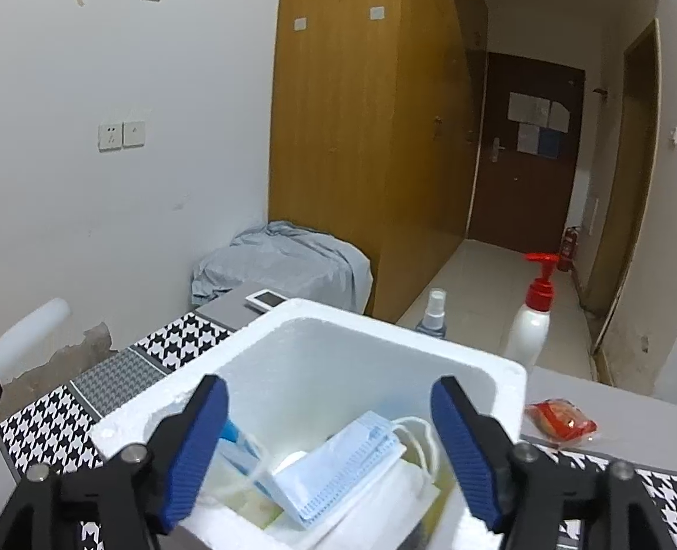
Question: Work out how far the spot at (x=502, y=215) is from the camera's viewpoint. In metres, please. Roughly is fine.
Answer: 3.51 m

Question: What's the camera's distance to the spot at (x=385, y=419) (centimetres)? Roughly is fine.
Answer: 22 cm

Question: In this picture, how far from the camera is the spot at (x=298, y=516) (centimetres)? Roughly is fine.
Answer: 18 cm

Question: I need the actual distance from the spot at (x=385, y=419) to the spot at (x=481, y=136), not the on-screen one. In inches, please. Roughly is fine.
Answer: 149 in

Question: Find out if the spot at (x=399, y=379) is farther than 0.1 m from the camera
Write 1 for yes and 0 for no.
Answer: 1

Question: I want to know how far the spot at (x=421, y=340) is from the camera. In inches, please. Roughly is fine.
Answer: 9 in

